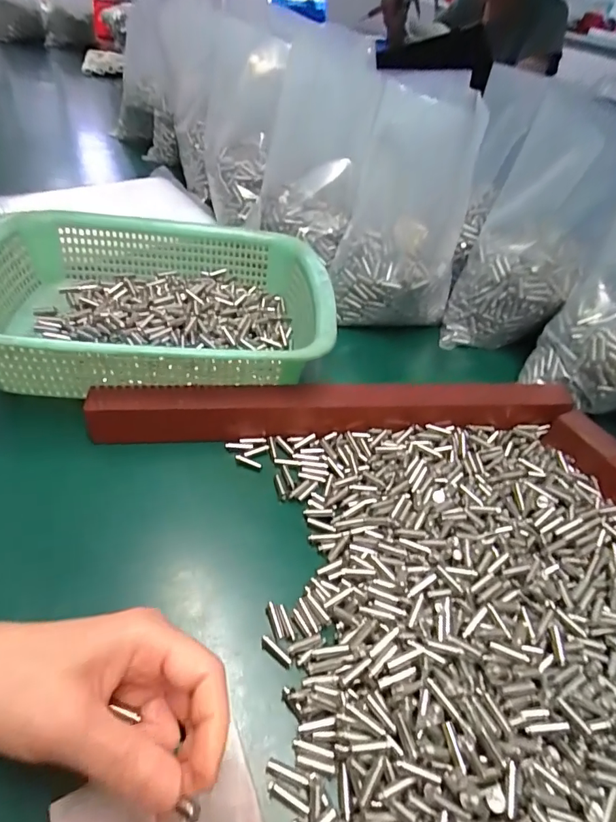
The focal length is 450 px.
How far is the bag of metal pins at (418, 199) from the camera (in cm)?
46.0
